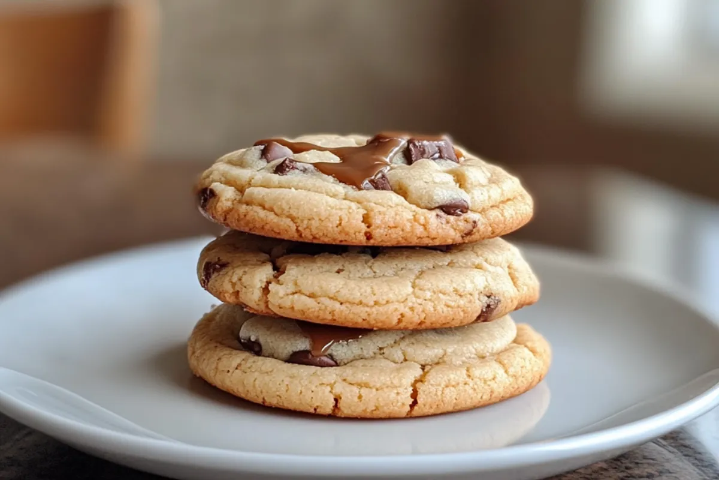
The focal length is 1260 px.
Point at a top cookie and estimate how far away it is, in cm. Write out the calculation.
Position in the image: (363, 191)
Edges: (197, 185), (531, 199)
Size in pixels = √((531 - 197)² + (199 - 185)²) = 334 px
Physical size ≈ 7.5 cm
Depth = focal length × physical size / size in pixels = 1260 × 7.5 / 334 = 28.3 cm
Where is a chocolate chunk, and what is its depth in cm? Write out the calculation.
Position in the image: (311, 359)
Edges: (290, 356), (337, 363)
Size in pixels = √((337 - 290)² + (363 - 356)²) = 48 px
Physical size ≈ 1.1 cm
Depth = focal length × physical size / size in pixels = 1260 × 1.1 / 48 = 28.9 cm
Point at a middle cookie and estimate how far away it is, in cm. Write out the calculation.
Position in the image: (369, 282)
Edges: (197, 271), (536, 288)
Size in pixels = √((536 - 197)² + (288 - 271)²) = 339 px
Physical size ≈ 7.7 cm
Depth = focal length × physical size / size in pixels = 1260 × 7.7 / 339 = 28.6 cm
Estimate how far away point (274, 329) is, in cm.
29.7
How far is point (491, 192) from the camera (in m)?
0.289
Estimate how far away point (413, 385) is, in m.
0.283
